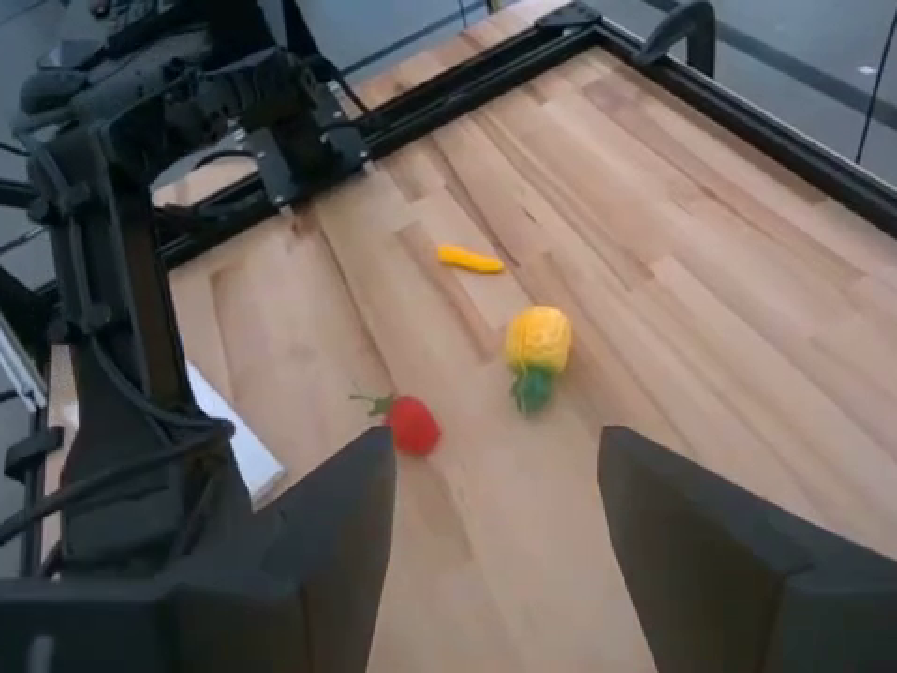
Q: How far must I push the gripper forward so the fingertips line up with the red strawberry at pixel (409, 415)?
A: 311 mm.
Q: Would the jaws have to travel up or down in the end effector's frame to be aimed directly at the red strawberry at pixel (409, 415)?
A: Down.
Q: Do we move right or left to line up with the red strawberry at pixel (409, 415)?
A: Left.
